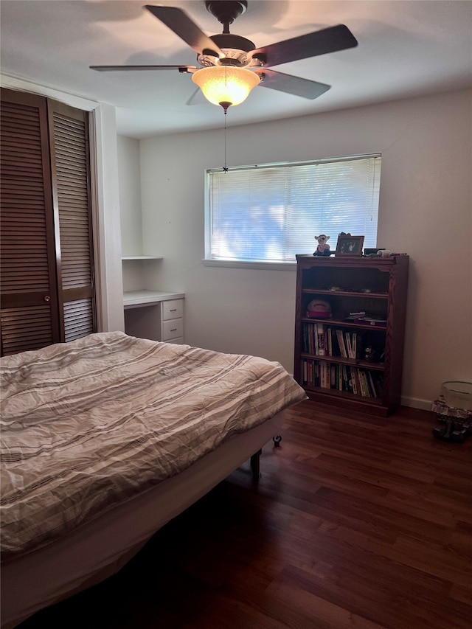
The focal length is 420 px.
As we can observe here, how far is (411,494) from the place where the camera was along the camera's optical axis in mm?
2258

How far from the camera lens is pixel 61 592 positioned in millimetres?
1219

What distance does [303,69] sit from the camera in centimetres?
271

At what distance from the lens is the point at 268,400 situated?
6.88 feet

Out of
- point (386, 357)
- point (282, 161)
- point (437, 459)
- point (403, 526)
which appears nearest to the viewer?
point (403, 526)

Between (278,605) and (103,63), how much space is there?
3.03 metres

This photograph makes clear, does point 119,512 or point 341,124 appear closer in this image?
point 119,512

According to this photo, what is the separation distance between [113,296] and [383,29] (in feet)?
8.92

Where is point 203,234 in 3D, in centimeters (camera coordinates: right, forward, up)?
(-35, 445, 84)

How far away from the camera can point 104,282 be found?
3.59 meters

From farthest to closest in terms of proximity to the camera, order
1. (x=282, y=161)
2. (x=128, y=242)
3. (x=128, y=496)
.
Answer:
(x=128, y=242), (x=282, y=161), (x=128, y=496)

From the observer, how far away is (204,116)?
12.4ft

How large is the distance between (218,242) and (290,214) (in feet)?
2.84

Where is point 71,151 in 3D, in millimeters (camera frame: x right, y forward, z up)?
(-1275, 3256, 1261)

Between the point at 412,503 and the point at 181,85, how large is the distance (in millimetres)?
3008

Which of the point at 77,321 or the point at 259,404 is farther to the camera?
the point at 77,321

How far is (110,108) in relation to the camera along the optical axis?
3.47 metres

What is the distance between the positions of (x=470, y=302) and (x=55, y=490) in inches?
120

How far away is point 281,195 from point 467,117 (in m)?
1.59

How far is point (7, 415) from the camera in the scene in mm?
1666

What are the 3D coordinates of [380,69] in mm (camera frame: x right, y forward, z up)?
(913, 2664, 1550)

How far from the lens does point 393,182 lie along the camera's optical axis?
133 inches

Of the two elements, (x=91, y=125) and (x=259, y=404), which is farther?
(x=91, y=125)
